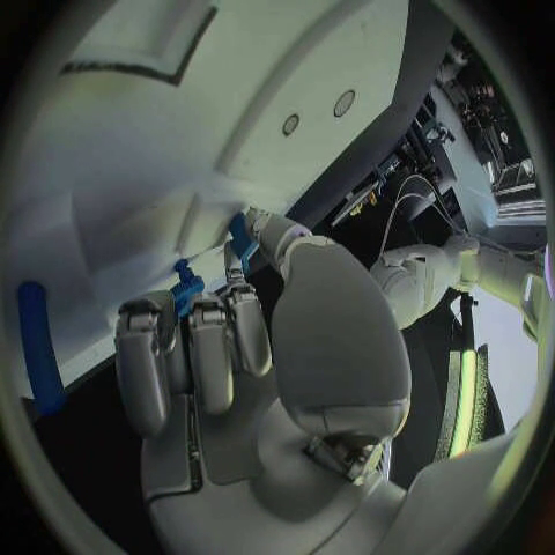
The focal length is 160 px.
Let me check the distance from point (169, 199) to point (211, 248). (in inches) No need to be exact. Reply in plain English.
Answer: Straight-line distance, point (169, 199) to point (211, 248): 3 inches.
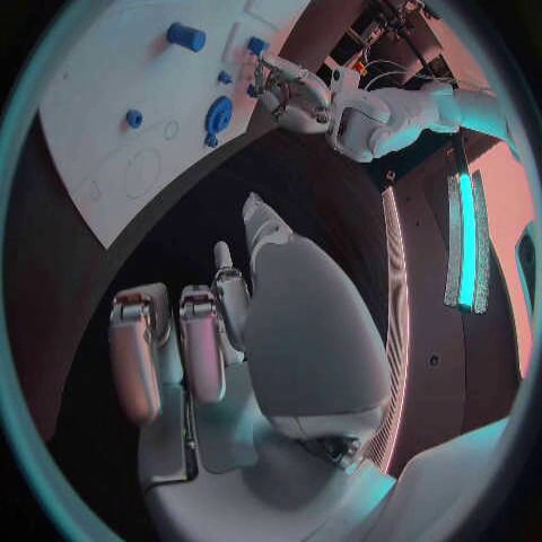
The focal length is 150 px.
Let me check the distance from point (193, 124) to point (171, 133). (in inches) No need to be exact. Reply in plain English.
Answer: Straight-line distance, point (193, 124) to point (171, 133): 2 inches.
